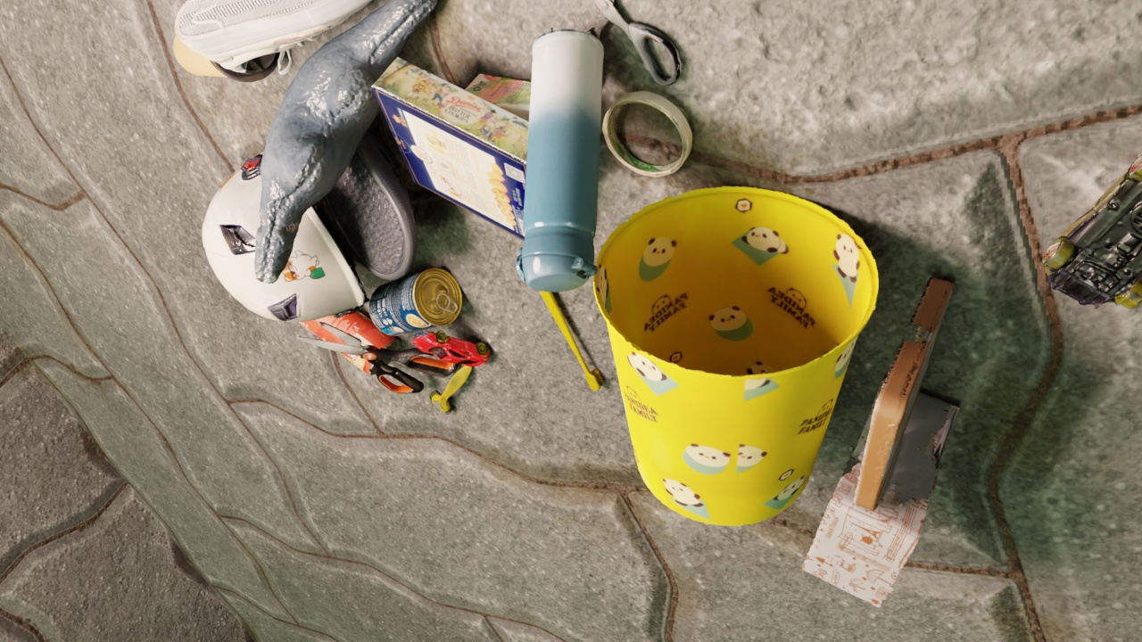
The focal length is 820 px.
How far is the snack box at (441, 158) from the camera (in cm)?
83.7
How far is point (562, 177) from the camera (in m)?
0.665
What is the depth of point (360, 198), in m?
0.938
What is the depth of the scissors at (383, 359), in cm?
114.9
